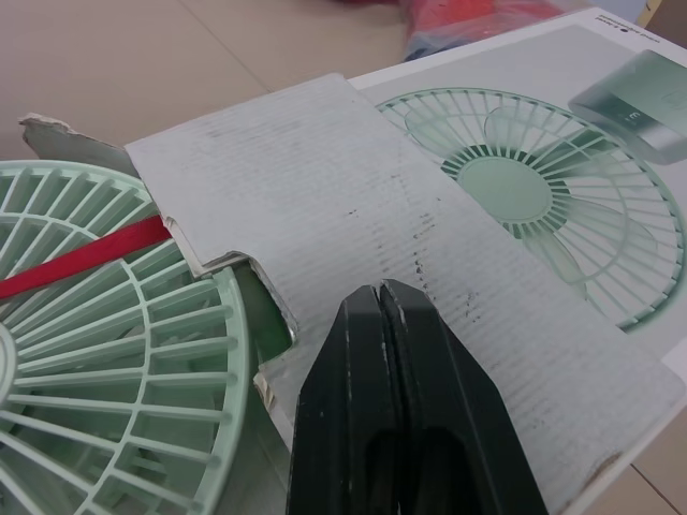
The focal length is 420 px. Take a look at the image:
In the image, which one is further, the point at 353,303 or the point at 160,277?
the point at 160,277

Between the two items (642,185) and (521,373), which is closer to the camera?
(521,373)

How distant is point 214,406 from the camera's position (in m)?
0.10

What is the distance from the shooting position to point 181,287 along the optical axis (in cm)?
11.1

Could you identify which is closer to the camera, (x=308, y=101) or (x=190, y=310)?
(x=190, y=310)

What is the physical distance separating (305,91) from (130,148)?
63mm

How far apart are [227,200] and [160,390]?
2.11 inches

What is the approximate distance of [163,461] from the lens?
3.46 inches

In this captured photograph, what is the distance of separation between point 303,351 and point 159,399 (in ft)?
0.11

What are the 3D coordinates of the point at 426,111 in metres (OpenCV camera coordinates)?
(0.030, -0.057, 0.157)

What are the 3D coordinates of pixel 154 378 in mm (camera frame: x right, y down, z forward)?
(-42, 25, 94)

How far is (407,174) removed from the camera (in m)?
0.13

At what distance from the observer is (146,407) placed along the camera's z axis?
0.295ft

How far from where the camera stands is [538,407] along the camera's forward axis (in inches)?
3.63

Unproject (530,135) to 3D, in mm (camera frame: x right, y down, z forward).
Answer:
(67, -47, 153)

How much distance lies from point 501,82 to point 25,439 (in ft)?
0.63

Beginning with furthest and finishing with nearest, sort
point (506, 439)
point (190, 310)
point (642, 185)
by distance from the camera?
point (642, 185) > point (190, 310) > point (506, 439)

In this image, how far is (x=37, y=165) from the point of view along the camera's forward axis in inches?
4.93

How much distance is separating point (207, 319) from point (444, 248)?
65 millimetres

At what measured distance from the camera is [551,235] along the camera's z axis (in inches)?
4.92

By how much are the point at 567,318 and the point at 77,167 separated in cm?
14.3

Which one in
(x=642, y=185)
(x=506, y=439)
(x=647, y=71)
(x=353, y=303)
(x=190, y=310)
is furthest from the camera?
(x=647, y=71)

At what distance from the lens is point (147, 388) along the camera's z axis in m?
0.09
